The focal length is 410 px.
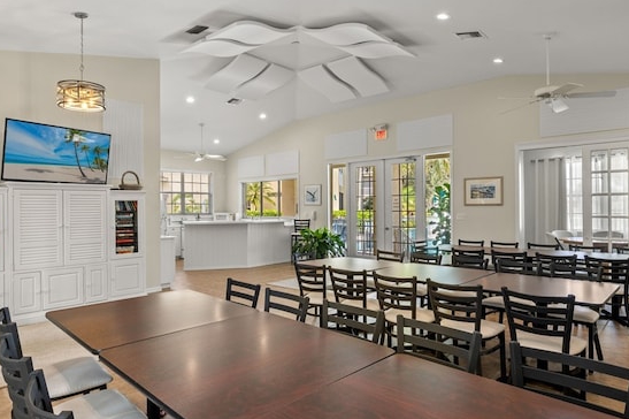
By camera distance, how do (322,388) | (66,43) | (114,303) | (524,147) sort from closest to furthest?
1. (322,388)
2. (114,303)
3. (66,43)
4. (524,147)

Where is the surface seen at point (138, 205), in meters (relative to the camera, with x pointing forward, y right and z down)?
(5.92, -2.60, -0.06)

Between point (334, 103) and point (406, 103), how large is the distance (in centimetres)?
154

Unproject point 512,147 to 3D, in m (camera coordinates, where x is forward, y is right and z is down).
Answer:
(7.11, 3.41, -1.06)

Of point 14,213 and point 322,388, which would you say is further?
point 14,213

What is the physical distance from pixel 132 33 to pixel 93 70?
1.13m

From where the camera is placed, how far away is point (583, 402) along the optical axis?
161 centimetres

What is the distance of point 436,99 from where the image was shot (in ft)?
26.3

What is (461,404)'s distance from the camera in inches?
57.1

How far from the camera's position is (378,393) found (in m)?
1.54

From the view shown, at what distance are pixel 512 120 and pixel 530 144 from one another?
0.54m

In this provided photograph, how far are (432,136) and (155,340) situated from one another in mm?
7131

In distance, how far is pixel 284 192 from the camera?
1153cm

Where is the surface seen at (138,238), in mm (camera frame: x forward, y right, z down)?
(5931, -2605, 433)

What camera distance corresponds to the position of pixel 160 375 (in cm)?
168

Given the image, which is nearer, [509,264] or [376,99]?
[509,264]

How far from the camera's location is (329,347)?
6.58 feet

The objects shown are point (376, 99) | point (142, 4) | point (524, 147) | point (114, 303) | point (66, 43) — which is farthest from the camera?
point (376, 99)

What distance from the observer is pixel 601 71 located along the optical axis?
20.2 feet

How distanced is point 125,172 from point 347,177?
510 centimetres

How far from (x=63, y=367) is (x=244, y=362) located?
138cm

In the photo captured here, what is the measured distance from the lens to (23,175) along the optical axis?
16.0 feet
